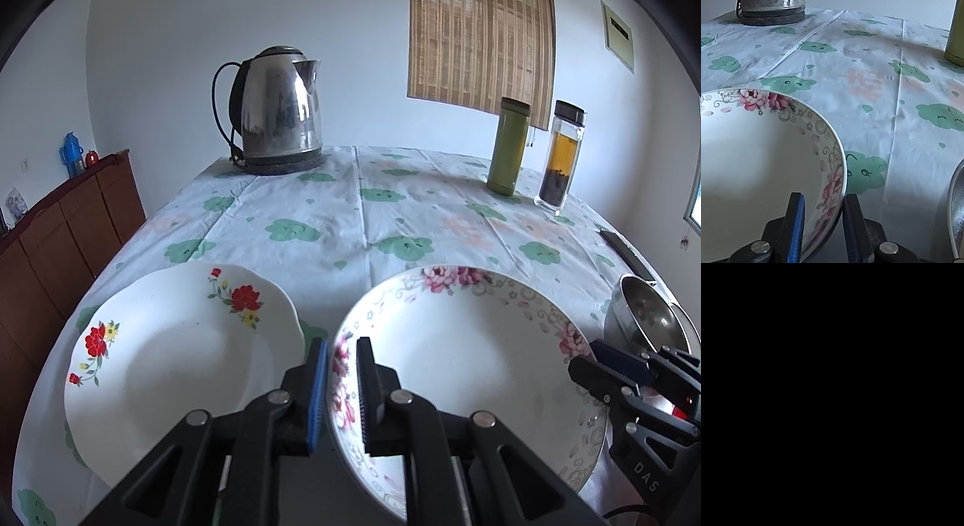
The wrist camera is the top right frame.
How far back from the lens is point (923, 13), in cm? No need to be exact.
150 centimeters.
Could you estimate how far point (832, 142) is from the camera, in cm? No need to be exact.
16 centimeters.
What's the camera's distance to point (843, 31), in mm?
468 millimeters.
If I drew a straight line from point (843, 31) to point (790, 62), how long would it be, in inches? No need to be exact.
7 inches.
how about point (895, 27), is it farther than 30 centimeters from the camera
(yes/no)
Yes.
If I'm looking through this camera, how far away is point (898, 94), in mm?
284 millimeters.
